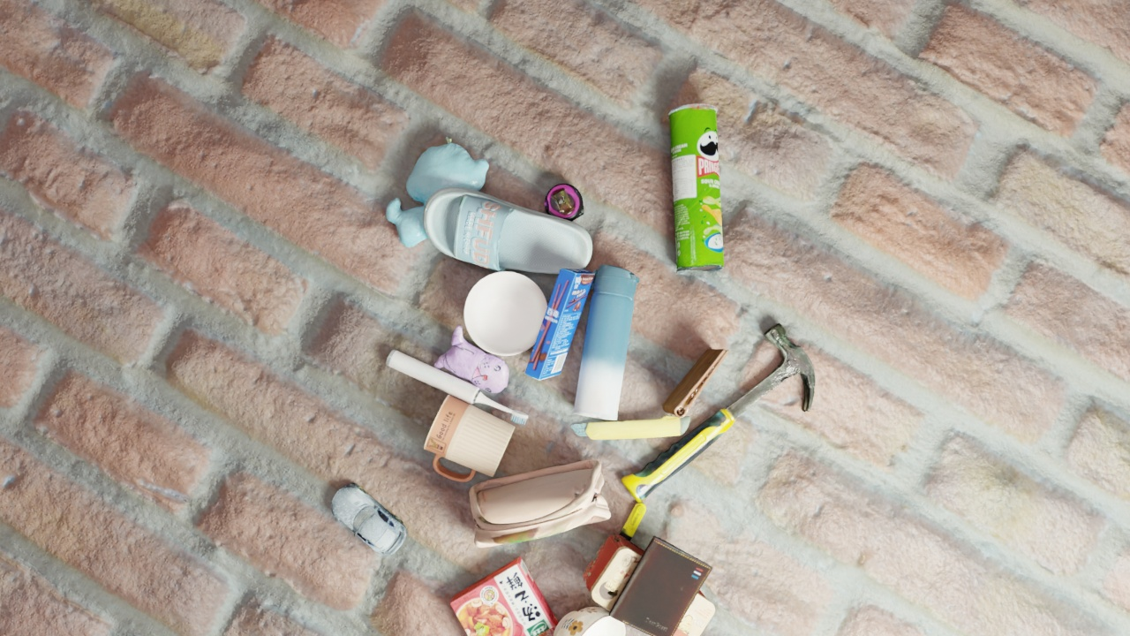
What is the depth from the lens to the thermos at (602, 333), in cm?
116.0
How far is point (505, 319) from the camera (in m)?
1.129
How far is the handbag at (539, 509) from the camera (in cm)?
106.0
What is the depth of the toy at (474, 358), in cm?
116.6
